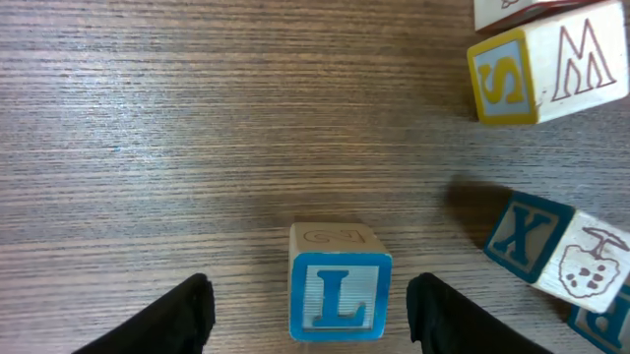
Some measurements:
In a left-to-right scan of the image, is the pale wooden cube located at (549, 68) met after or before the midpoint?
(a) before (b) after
b
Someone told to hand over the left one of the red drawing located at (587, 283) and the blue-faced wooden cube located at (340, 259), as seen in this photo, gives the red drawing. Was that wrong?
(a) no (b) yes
b
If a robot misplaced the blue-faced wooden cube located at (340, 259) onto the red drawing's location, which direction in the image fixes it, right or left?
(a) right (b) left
b
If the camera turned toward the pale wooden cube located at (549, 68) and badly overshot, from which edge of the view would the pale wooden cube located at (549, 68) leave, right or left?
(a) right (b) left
b
